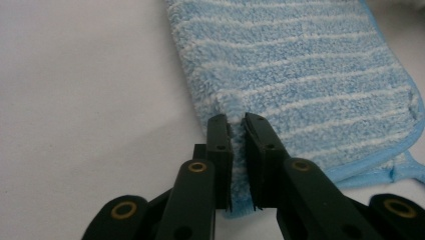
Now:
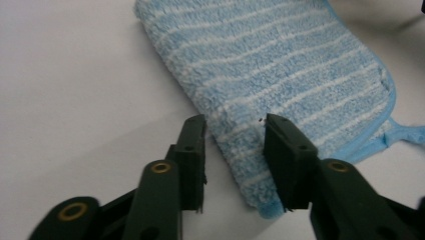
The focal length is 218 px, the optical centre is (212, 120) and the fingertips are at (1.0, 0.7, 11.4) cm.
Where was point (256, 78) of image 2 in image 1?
[261, 71]
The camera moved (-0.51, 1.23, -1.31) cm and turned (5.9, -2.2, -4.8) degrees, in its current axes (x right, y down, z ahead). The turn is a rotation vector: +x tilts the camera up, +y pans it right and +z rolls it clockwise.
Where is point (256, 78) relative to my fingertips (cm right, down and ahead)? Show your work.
Match in image 1: (261, 71)
Lens distortion: small
With the camera's turn undone = (261, 71) rotated by (-5.9, 2.2, 4.8) degrees = (272, 98)
Disparity in y = 98 - 78 = 20 px
Pixels from centre = 98 - 120 = -22 px
Depth = (focal length × move down - pixels from centre × move ahead) / disparity = (218 × 1.23 - (-22) × (-1.31)) / 20 = (268.14 - 28.82) / 20 = 239.32 / 20 = 12.0 cm
Right of the camera = (x - centre x) × depth / focal length = (256 - 212) × 12.0 / 218 = 2.4 cm
Down from the camera = (y - centre y) × depth / focal length = (78 - 120) × 12.0 / 218 = -2.3 cm
Offset = (right, down, depth) - fingertips = (2.4, -2.3, 12.0) - (1.0, 0.7, 11.4) = (1.4, -3.0, 0.6) cm
Between the fingers? no
